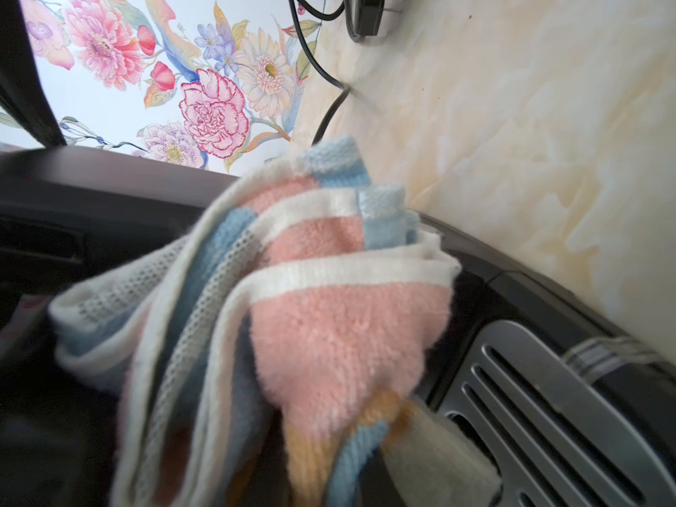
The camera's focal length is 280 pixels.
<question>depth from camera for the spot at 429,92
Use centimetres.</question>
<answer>19.1</answer>
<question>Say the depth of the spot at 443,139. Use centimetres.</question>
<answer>17.5</answer>
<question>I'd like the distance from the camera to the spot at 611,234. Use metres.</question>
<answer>0.100</answer>
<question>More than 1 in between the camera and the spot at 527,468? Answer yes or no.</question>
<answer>yes</answer>
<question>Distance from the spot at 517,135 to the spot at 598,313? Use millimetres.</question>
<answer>76</answer>
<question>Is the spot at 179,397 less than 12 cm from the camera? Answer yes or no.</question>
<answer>yes</answer>
